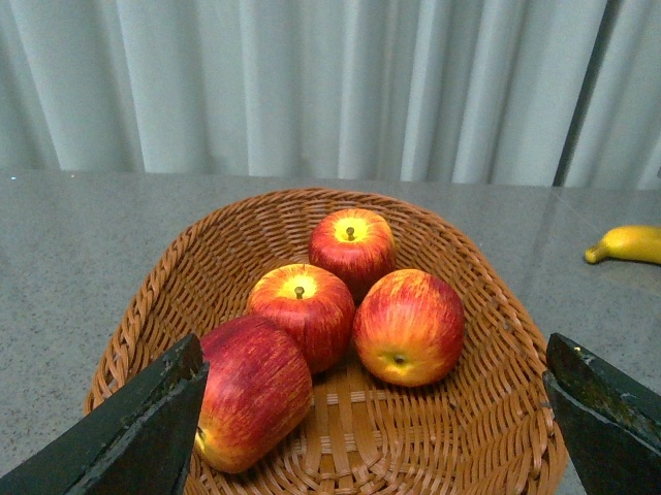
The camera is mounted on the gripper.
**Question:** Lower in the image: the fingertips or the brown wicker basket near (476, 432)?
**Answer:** The brown wicker basket near (476, 432) is lower in the image.

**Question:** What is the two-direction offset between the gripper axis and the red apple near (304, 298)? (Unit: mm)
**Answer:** Shift 24 millimeters left and 79 millimeters down.

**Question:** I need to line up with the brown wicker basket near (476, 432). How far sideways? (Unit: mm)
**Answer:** About 72 millimeters right.

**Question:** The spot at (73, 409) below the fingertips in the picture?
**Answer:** Yes.

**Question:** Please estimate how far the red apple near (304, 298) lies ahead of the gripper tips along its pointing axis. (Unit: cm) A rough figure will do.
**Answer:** That'd be 13 centimeters.

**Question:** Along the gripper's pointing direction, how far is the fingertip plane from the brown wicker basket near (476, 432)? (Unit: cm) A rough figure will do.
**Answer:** 7 centimeters.

